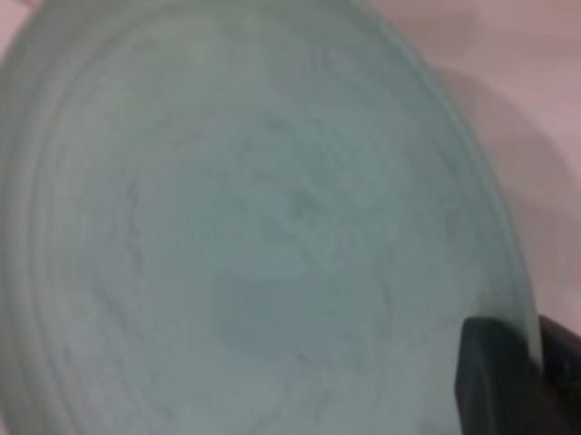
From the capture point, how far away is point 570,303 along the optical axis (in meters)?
0.21

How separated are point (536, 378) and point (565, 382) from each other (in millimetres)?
15

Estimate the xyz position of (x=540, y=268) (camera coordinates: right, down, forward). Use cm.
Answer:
(9.8, 1.8, 21.4)

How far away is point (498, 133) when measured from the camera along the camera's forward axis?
0.731 feet

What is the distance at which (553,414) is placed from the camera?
9.0 cm

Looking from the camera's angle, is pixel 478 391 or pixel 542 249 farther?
pixel 542 249

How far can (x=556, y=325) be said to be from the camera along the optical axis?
4.75 inches

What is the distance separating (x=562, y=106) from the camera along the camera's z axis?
0.21 metres

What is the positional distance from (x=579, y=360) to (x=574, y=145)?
0.13 m

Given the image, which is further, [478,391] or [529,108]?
[529,108]

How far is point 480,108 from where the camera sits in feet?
0.74

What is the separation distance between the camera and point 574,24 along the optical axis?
21.1 centimetres

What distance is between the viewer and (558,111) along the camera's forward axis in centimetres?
21.3

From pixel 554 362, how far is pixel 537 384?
2.0cm

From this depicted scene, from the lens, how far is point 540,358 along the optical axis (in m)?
0.12

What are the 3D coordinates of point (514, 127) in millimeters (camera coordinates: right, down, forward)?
(90, -38, 220)

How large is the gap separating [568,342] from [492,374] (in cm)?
2.4

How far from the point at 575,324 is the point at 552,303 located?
0.43 inches

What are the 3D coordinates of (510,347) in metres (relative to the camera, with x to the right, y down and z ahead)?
(0.044, 0.025, 0.109)
